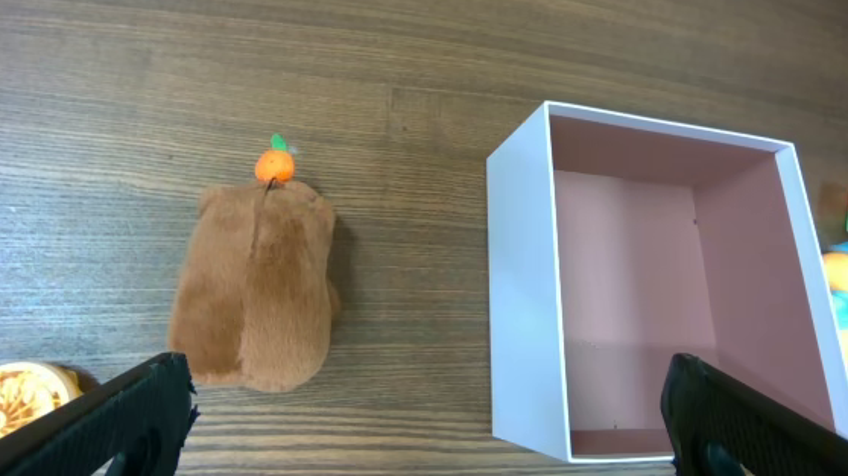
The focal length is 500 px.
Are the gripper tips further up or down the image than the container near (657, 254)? Down.
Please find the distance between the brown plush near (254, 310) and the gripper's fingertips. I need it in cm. 14.2 cm.
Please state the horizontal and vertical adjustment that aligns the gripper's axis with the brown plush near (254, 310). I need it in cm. Left by 7.6 cm; down by 6.4 cm.
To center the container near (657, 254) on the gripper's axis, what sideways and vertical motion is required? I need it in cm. Right by 17.8 cm; down by 13.3 cm.
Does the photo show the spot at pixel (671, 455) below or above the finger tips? Below.
